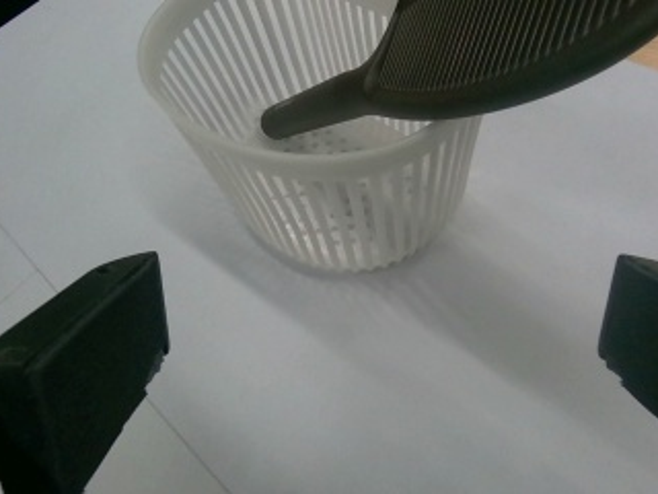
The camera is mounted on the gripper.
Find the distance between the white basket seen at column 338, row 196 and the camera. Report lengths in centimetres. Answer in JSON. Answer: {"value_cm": 15.2}
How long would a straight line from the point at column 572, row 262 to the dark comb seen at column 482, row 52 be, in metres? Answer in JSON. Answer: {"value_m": 0.124}
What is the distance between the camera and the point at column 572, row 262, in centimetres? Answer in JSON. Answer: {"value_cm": 19.8}
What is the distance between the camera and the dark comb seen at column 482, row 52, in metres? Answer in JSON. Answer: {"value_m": 0.113}
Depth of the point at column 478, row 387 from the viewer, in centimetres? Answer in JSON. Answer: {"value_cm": 18.1}
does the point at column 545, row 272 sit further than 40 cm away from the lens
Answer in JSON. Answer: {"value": false}
